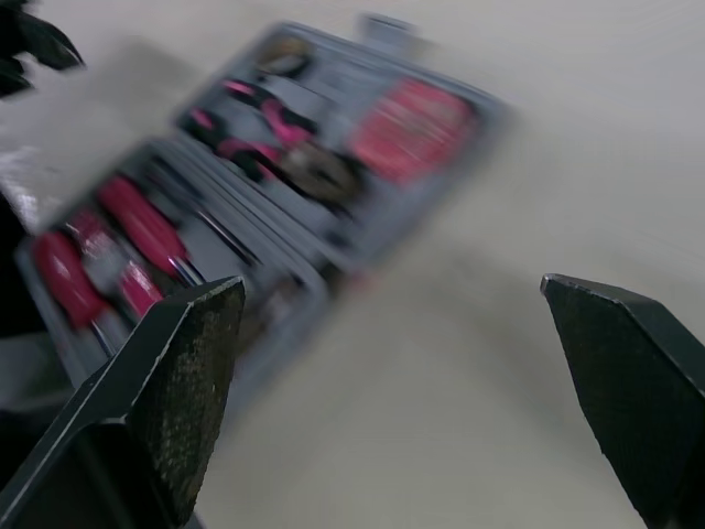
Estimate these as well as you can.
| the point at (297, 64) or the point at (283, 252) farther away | the point at (297, 64) |
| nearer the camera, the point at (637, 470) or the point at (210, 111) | the point at (637, 470) |
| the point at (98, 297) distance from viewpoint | 10 inches |
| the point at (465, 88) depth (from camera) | 9 inches |
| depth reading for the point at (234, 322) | 4 inches |
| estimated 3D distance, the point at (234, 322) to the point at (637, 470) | 3 inches |
